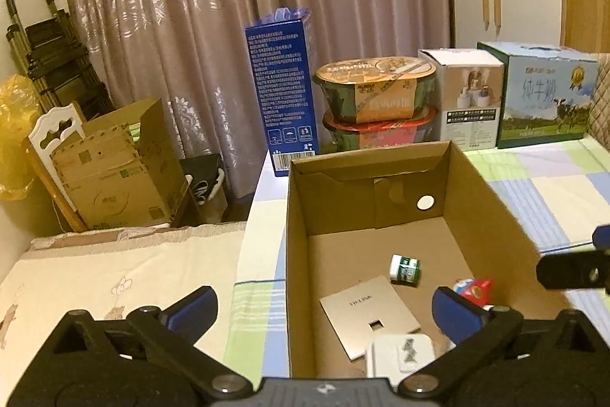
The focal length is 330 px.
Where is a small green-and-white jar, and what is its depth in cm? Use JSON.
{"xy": [404, 269], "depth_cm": 37.4}
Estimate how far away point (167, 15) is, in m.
1.224
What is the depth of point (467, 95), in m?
0.534
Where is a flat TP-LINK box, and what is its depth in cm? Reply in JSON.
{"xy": [368, 317], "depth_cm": 34.9}
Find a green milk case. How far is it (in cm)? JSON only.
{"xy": [546, 93], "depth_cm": 52.6}
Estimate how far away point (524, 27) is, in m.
0.743
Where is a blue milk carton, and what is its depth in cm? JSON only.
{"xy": [283, 93], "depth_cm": 50.2}
